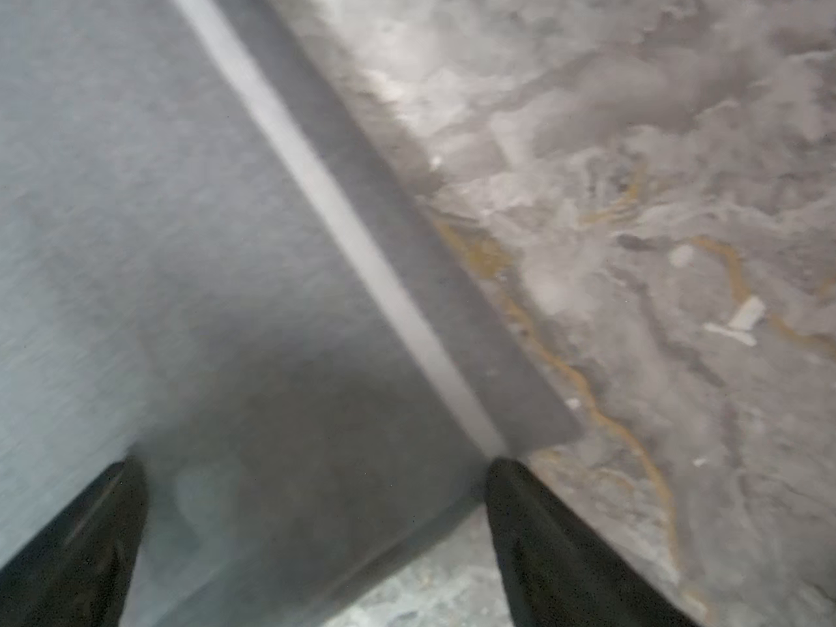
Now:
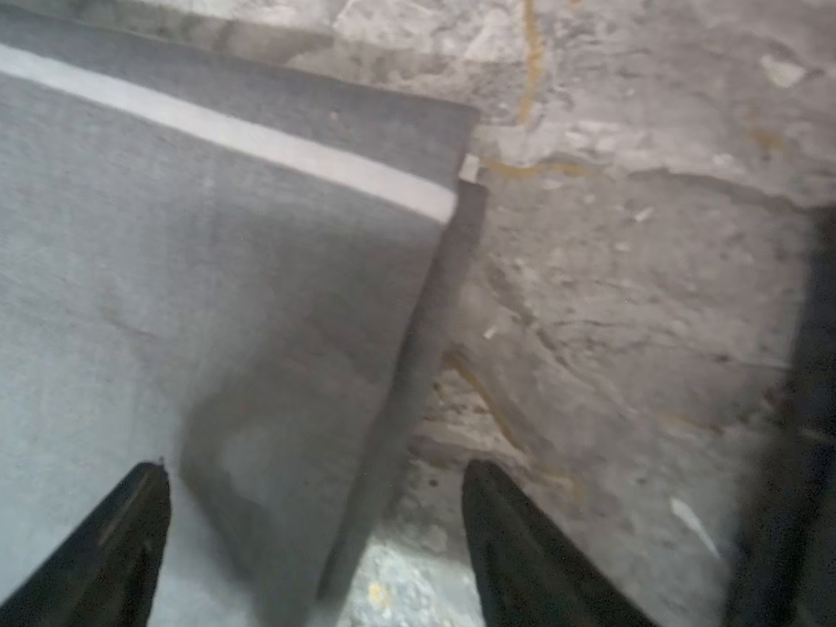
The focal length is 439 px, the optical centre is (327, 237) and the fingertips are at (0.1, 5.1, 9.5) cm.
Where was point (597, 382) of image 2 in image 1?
[767, 536]
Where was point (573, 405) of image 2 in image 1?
[738, 547]
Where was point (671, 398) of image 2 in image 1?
[817, 568]
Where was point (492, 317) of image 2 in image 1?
[708, 448]
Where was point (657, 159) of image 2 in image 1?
out of view
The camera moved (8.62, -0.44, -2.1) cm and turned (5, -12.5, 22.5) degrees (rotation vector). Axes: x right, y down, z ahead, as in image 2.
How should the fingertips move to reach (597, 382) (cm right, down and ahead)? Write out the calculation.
In image 1: (767, 536)
Lens distortion: small
Without the rotation = (767, 536) rotated by (-5, 12.5, -22.5) degrees = (1203, 414)
Disparity in x = 1203 − 597 = 606 px
Pixels from centre = 1203 − 327 = 876 px
Depth = (focal length × move right − pixels from centre × move ahead) / disparity = (439 × 8.62 − 876 × (-2.1)) / 606 = (3784.18 − (-1839.6)) / 606 = 5623.78 / 606 = 9.3 cm
Right of the camera ≈ 5.7 cm
Down from the camera ≈ 2.9 cm
From the fingertips = (right, down, depth) − fingertips = (5.7, 2.9, 9.3) − (0.1, 5.1, 9.5) = (5.6, -2.2, -0.2) cm
Would closing now pinch that exact spot? no
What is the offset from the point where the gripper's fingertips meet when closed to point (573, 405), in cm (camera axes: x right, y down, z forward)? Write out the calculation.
In image 1: (738, 547)
Lens distortion: small
Without the rotation = (738, 547) rotated by (-5, 12.5, -22.5) degrees = (1160, 442)
Disparity in x = 1160 − 573 = 587 px
Pixels from centre = 1160 − 327 = 833 px
Depth = (focal length × move right − pixels from centre × move ahead) / disparity = (439 × 8.62 − 833 × (-2.1)) / 587 = (3784.18 − (-1749.3)) / 587 = 5533.48 / 587 = 9.4 cm
Right of the camera ≈ 5.3 cm
Down from the camera ≈ 3.4 cm
From the fingertips = (right, down, depth) − fingertips = (5.3, 3.4, 9.4) − (0.1, 5.1, 9.5) = (5.2, -1.7, -0.1) cm
Would closing now pinch that exact spot? no
